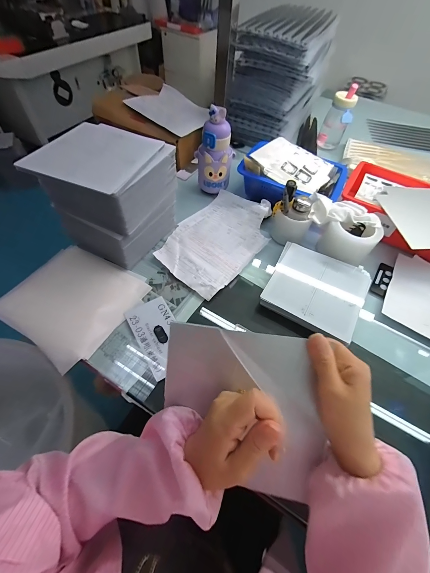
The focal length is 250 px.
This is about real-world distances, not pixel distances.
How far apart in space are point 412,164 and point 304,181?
435 mm

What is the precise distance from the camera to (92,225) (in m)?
0.475

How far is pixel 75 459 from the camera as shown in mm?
290

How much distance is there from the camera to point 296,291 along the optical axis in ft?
1.643

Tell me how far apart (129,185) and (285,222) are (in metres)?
0.349

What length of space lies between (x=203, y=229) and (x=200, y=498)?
53.2 centimetres

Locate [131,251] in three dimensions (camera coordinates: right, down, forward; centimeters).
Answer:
(-17.2, -7.2, 51.3)

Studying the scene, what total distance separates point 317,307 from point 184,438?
1.136ft

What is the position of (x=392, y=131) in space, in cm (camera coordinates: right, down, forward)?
(74.8, -65.4, 105.8)

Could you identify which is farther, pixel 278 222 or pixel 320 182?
pixel 320 182

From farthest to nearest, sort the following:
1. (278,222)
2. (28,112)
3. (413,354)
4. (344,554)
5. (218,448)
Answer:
1. (28,112)
2. (278,222)
3. (413,354)
4. (344,554)
5. (218,448)

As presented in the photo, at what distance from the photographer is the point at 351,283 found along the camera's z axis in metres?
0.526

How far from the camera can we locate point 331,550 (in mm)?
247

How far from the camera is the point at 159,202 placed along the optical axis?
516mm

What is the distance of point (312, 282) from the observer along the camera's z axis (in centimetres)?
52.3

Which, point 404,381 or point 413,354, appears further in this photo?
point 413,354

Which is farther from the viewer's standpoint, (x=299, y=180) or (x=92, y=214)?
(x=299, y=180)

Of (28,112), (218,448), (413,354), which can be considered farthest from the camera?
(28,112)

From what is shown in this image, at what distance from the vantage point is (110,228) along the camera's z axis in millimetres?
457

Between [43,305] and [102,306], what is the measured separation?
107mm

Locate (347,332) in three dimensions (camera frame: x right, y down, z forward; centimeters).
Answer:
(24.3, 8.4, 46.1)

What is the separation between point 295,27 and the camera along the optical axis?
2.289 ft

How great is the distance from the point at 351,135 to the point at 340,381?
108.1 centimetres
